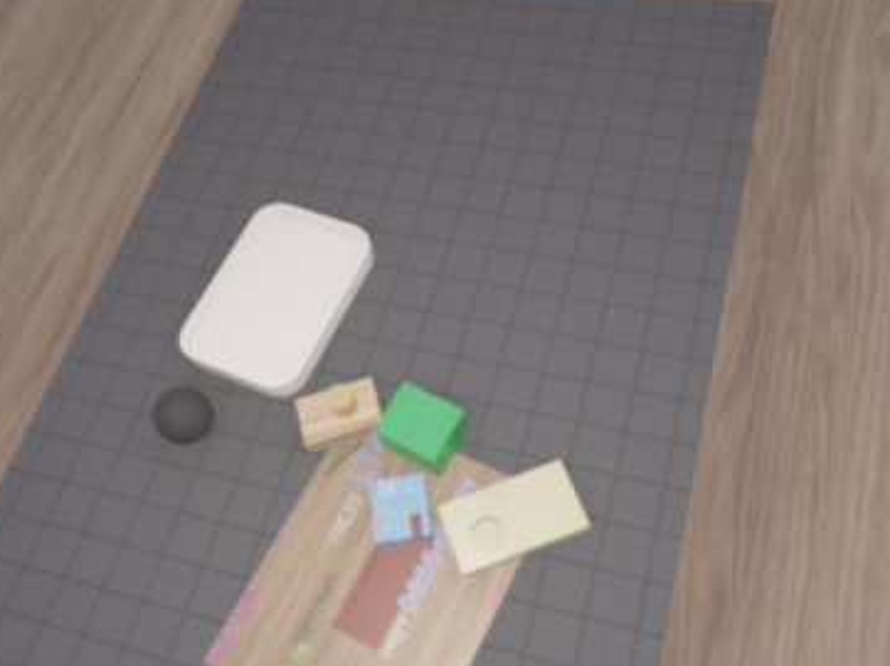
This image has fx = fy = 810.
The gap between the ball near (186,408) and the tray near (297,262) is 3.6 centimetres.
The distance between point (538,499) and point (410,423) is 15.5 centimetres.
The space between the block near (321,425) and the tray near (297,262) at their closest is 2.3 centimetres.
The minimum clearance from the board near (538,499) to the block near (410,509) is 0.9 centimetres.
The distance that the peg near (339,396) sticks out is 2.8 centimetres.
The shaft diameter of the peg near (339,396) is 2.9 centimetres.
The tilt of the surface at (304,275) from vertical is 90 deg.
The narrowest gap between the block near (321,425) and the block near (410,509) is 6.4 centimetres.
